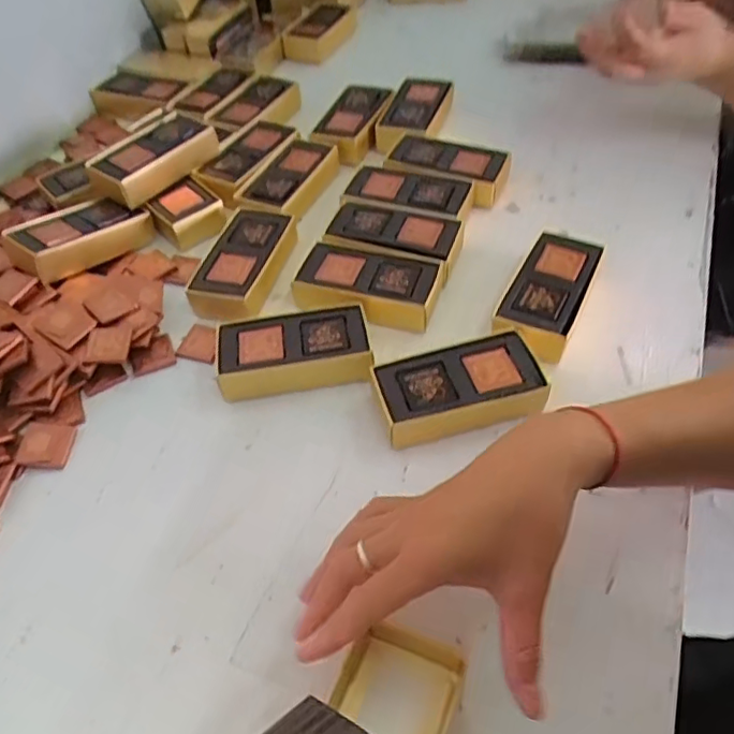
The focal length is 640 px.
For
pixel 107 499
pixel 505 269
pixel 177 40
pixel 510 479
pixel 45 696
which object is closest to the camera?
pixel 510 479

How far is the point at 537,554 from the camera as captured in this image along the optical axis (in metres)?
0.30

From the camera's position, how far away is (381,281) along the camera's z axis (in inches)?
20.20

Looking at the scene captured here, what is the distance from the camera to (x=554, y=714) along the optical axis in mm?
333

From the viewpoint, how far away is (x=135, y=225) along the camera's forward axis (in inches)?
23.26

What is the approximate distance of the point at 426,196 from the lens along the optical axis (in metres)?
0.61

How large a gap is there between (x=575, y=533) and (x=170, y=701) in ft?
0.83

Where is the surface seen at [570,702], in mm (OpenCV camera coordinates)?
(107, 176, 335)

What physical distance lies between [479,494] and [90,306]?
1.222ft

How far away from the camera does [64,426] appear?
469 mm

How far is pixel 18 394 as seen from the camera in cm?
47.2

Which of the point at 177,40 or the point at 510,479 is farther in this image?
the point at 177,40

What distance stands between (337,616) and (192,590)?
0.393 ft

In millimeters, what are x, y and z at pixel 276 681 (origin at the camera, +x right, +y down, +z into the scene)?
(-49, 172, 347)

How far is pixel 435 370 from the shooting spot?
44.7 cm

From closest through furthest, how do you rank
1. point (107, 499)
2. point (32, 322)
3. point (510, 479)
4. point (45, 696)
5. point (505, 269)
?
point (510, 479)
point (45, 696)
point (107, 499)
point (32, 322)
point (505, 269)

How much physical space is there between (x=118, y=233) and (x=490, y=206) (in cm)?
34.9

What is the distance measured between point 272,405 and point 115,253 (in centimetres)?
23.5

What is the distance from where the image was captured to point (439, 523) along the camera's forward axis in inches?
12.30

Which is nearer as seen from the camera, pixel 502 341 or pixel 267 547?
pixel 267 547

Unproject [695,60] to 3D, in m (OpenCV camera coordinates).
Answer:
(0.305, -0.284, 0.590)

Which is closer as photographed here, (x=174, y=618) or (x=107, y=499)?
(x=174, y=618)

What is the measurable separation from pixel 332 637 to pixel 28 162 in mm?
675
